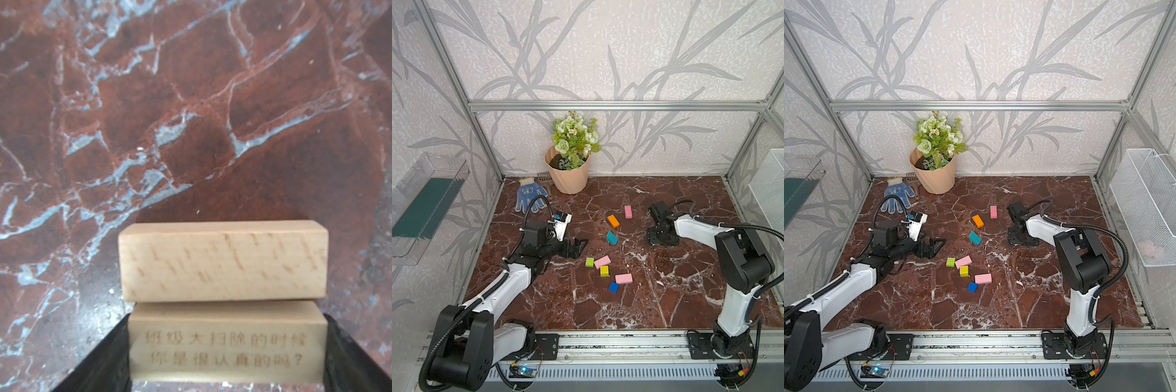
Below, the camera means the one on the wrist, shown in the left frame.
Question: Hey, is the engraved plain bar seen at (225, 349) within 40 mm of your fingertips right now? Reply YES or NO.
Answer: YES.

